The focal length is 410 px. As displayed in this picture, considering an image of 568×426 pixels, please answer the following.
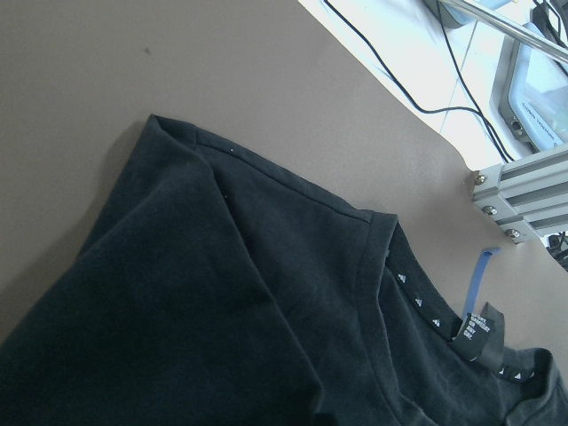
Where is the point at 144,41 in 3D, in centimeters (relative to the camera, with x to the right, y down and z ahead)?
(-7.6, -9.4, 22.3)

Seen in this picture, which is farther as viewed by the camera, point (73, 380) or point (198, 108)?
point (198, 108)

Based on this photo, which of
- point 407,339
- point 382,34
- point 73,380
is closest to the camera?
point 73,380

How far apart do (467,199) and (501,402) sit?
0.509 feet

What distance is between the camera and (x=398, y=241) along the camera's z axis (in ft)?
0.92

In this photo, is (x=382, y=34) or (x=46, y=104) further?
(x=382, y=34)

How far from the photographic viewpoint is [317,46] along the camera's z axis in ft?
0.96

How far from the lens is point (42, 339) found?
15.9cm

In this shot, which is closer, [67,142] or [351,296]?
[67,142]

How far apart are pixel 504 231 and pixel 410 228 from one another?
10.6cm

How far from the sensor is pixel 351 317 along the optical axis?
0.804 feet

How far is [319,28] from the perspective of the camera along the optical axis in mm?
297

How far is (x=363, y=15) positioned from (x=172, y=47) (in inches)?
13.67

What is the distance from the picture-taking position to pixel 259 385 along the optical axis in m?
0.20

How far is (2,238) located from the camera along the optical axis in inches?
6.58

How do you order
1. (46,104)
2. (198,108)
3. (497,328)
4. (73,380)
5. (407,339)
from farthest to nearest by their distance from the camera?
1. (497,328)
2. (407,339)
3. (198,108)
4. (46,104)
5. (73,380)

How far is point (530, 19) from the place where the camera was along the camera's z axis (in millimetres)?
753

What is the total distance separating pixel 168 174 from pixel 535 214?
27.8cm

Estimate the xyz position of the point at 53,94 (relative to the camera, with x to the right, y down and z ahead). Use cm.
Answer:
(-10.7, -5.6, 19.1)

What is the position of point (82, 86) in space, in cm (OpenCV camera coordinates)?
(-9.8, -6.2, 19.9)

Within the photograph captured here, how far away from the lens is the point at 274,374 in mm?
202

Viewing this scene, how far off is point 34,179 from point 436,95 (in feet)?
1.63

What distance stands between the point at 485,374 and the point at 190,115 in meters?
0.27
